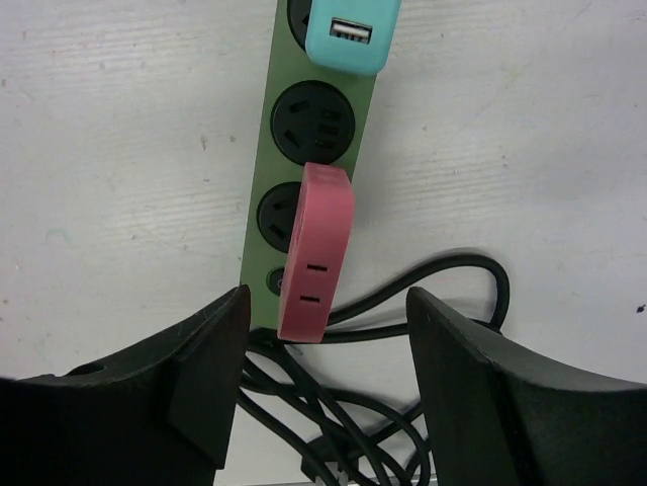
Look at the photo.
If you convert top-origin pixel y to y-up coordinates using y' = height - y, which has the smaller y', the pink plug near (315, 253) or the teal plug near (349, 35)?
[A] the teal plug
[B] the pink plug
B

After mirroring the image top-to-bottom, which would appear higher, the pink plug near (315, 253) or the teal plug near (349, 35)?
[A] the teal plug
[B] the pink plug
B

